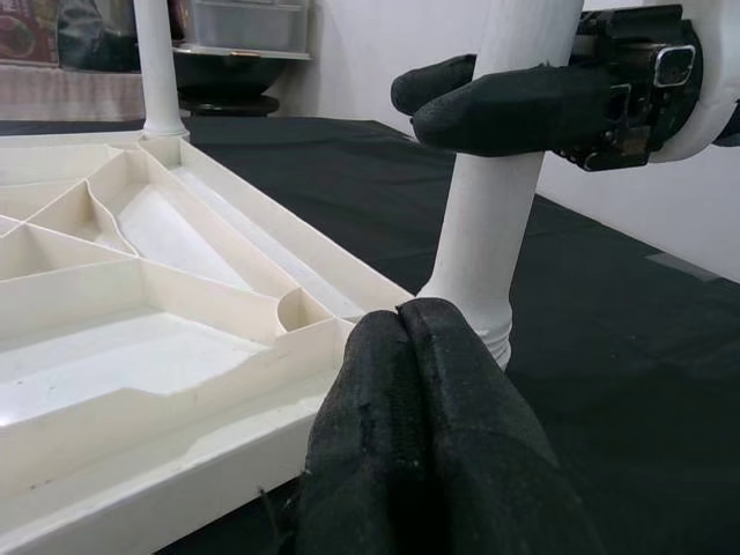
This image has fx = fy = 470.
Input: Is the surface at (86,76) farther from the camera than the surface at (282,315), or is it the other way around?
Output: The surface at (86,76).
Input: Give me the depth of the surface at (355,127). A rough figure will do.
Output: 872 millimeters.
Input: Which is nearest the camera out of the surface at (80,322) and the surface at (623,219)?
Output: The surface at (80,322).
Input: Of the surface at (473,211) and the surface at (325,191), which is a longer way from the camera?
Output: The surface at (325,191).
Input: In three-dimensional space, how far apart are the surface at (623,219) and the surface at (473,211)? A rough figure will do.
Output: 452 millimeters.
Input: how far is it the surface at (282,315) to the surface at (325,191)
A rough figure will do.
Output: 323 millimeters.
